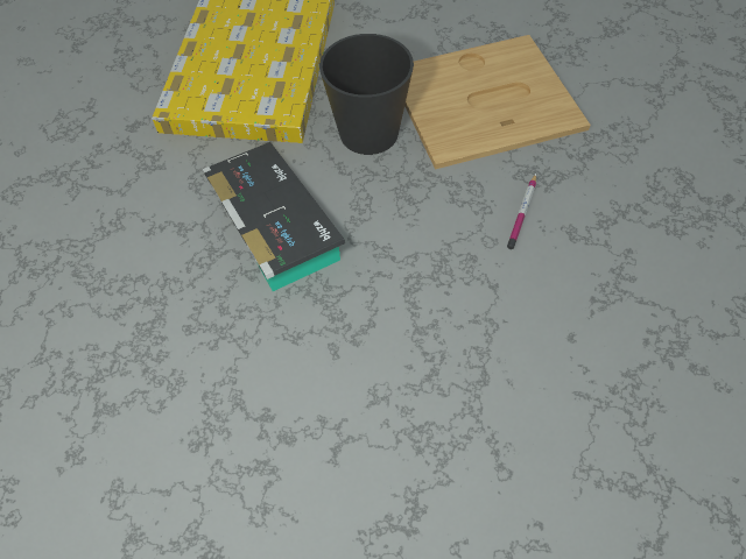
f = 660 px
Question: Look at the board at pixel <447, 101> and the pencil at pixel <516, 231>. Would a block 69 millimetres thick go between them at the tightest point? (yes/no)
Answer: No.

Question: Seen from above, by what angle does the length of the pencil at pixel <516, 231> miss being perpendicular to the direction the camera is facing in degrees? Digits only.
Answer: 68

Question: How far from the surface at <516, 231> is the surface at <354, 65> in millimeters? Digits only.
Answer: 240

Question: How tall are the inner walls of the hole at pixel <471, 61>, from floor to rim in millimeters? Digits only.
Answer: 5

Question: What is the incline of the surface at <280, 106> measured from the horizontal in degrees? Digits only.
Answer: 0

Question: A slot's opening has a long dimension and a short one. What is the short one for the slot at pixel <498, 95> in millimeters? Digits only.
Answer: 26

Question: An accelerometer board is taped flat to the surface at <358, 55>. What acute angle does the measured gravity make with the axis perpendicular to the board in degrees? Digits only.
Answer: 81

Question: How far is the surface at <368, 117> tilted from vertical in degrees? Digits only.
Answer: 9

